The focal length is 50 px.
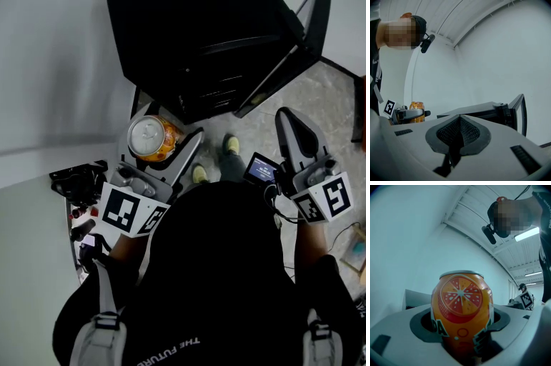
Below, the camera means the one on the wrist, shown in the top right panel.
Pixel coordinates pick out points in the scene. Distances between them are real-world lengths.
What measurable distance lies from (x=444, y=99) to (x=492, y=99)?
0.772 metres

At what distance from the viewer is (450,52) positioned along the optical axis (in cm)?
125.9

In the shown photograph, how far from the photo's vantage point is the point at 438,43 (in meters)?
1.084

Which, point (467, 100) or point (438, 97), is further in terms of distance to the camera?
point (467, 100)

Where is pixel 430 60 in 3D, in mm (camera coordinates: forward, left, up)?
(836, 546, 552)

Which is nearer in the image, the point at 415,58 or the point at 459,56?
the point at 415,58

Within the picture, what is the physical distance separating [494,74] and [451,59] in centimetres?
102.5

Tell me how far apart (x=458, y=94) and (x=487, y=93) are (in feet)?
1.662

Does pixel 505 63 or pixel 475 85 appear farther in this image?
pixel 475 85

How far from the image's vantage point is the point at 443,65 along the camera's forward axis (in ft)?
3.245

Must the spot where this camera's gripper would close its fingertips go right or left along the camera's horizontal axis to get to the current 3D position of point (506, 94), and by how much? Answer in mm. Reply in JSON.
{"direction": "right", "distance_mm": 678}

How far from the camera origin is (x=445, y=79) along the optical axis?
36.49 inches

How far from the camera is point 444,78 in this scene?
920 millimetres

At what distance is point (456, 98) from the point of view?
3.110 ft

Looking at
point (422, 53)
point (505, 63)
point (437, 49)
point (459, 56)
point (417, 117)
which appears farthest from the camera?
point (459, 56)

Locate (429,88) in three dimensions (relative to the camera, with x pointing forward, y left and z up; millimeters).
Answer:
(708, 441, 27)

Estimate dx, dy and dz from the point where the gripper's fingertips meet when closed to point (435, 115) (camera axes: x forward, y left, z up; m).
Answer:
(0.535, 0.326, -0.284)

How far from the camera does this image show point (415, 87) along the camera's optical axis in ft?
1.885

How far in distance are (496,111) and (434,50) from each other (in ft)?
4.683

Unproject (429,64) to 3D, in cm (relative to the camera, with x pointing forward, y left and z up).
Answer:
(80.3, 53.3, 44.7)

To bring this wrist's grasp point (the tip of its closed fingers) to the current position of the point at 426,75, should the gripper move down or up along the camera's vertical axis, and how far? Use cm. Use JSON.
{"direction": "up", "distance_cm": 28.7}

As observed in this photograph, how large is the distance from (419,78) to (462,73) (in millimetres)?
880

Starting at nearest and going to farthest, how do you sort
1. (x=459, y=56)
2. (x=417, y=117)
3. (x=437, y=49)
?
(x=417, y=117) → (x=437, y=49) → (x=459, y=56)

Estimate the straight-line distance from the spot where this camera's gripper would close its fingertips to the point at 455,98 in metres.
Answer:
0.832

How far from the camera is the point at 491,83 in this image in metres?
0.802

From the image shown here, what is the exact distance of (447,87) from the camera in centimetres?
90.7

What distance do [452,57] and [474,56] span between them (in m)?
0.581
